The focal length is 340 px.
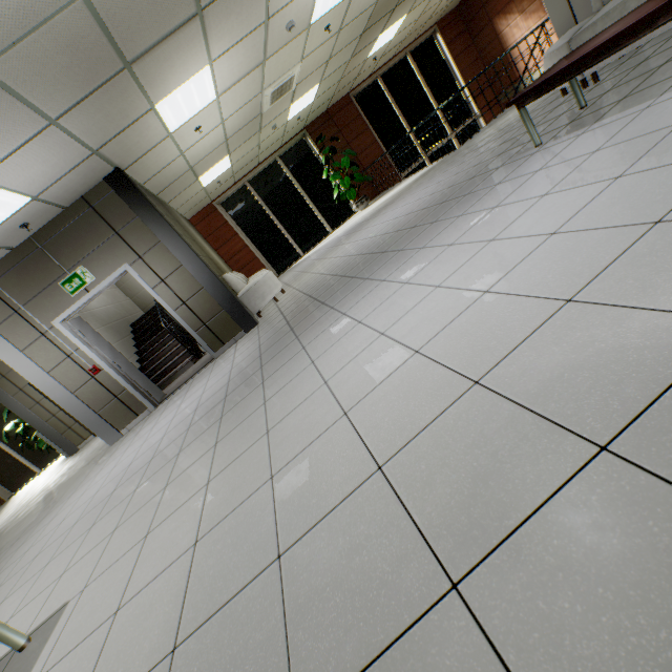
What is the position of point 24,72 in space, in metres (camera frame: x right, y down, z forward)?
(-2.70, -2.28, 2.91)

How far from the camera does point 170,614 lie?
1.40 m

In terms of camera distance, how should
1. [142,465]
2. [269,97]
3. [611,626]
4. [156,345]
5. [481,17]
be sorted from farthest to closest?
1. [481,17]
2. [156,345]
3. [269,97]
4. [142,465]
5. [611,626]

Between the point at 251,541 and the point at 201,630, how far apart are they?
12.5 inches

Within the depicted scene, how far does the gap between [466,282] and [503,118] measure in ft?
22.7

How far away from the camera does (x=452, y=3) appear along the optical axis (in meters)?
11.1

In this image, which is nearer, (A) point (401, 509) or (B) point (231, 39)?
(A) point (401, 509)

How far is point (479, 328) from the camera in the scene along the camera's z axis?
159 cm

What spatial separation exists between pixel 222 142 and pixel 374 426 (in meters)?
8.00

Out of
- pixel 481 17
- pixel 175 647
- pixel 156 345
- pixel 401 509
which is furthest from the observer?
pixel 481 17

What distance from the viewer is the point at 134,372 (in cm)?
638

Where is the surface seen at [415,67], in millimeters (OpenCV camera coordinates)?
(2846, -9631, 12062)

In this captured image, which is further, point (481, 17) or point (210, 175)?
point (481, 17)

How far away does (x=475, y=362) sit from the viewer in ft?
4.64

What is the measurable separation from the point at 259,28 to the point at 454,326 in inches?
218

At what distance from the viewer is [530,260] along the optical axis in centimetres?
177

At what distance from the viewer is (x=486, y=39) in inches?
464

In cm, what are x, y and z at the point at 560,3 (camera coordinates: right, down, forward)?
(297, -440, 445)

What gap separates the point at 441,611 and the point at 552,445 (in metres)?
0.51

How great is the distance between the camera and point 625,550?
2.19 ft

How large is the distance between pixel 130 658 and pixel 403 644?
1.26m

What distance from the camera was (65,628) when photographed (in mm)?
1881

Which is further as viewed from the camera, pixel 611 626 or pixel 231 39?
pixel 231 39
